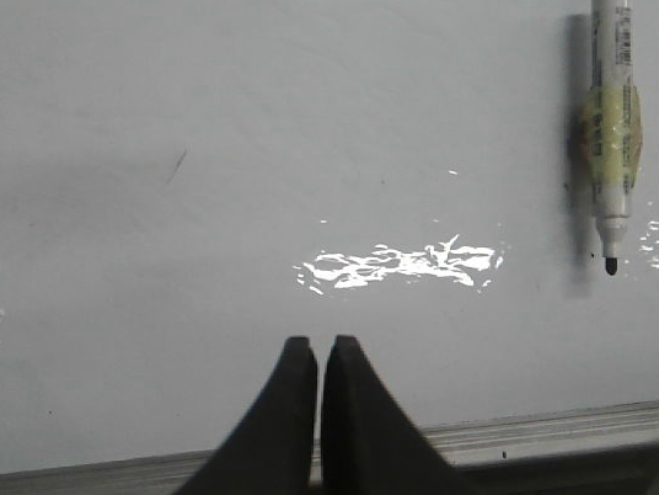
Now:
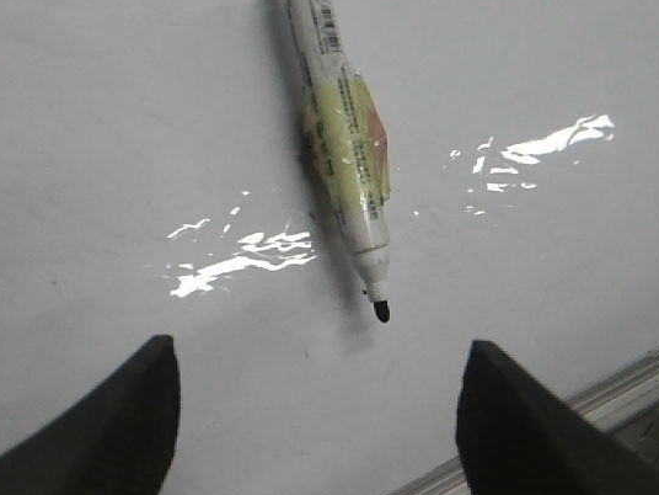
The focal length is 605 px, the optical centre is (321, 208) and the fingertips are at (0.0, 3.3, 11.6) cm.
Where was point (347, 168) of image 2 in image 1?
[614, 152]
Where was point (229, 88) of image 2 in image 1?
[528, 77]
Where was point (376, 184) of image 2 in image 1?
[632, 170]
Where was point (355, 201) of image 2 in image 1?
[614, 178]
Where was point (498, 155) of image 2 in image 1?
out of view
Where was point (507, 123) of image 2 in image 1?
out of view
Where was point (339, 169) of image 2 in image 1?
[608, 151]
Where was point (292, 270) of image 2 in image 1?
[540, 223]
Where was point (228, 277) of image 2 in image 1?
[488, 218]
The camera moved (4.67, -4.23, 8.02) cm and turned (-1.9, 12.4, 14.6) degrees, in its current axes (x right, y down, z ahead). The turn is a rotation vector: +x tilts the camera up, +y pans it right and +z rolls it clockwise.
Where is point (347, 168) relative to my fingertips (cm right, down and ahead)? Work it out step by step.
Match in image 1: (614, 152)
Lens distortion: small
Corrected for the turn = (614, 152) rotated by (1.9, -12.4, -14.6) degrees = (444, 85)
Disparity in x = 444 - 347 = 97 px
Pixels from centre = 444 - 321 = 123 px
Depth = (focal length * move right - pixels from centre * move ahead) / disparity = (605 * 4.67 - 123 * 8.02) / 97 = (2825.35 - 986.46) / 97 = 1838.89 / 97 = 19.0 cm
Right of the camera = (x - centre x) * depth / focal length = (347 - 321) * 19.0 / 605 = 0.8 cm
Down from the camera = (y - centre y) * depth / focal length = (168 - 208) * 19.0 / 605 = -1.3 cm
Offset = (right, down, depth) - fingertips = (0.8, -1.3, 19.0) - (0.0, 3.3, 11.6) = (0.8, -4.6, 7.4) cm
Is that point where the fingertips would close? no
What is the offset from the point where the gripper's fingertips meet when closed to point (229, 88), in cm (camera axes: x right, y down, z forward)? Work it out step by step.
Match in image 1: (528, 77)
Lens distortion: small
Corrected for the turn = (528, 77) rotated by (1.9, -12.4, -14.6) degrees = (352, 32)
Disparity in x = 352 - 229 = 123 px
Pixels from centre = 352 - 321 = 31 px
Depth = (focal length * move right - pixels from centre * move ahead) / disparity = (605 * 4.67 - 31 * 8.02) / 123 = (2825.35 - 248.62) / 123 = 2576.73 / 123 = 20.9 cm
Right of the camera = (x - centre x) * depth / focal length = (229 - 321) * 20.9 / 605 = -3.2 cm
Down from the camera = (y - centre y) * depth / focal length = (88 - 208) * 20.9 / 605 = -4.1 cm
Offset = (right, down, depth) - fingertips = (-3.2, -4.1, 20.9) - (0.0, 3.3, 11.6) = (-3.2, -7.4, 9.3) cm
Is that point where the fingertips would close? no
